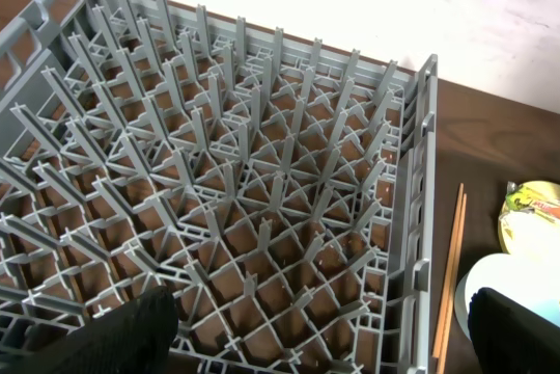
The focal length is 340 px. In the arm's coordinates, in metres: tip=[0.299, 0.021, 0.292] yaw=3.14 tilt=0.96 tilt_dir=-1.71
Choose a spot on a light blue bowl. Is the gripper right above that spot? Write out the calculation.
Light blue bowl: at (506, 273)
Going straight down, the gripper lands at: (262, 350)
Offset right in the picture ≈ 0.284 m
Offset up in the picture ≈ 0.085 m
Picture right, in the arm's axes = (cos(yaw), sin(yaw)) = (cos(3.14), sin(3.14)) = (-1.000, 0.002)
Picture up, in the arm's axes = (-sin(yaw), cos(yaw)) = (-0.002, -1.000)
Move = offset right × picture right + offset up × picture up = 0.284 × (-1.000, 0.002) + 0.085 × (-0.002, -1.000) = (-0.284, -0.084) m
Goal = tip + move = (0.299, 0.021) + (-0.284, -0.084) = (0.015, -0.063) m
Length of the move = √((-0.284)² + (-0.084)²) = 0.296 m
Lined up (within 0.02 m)? 0.296 ≥ 0.02, so no
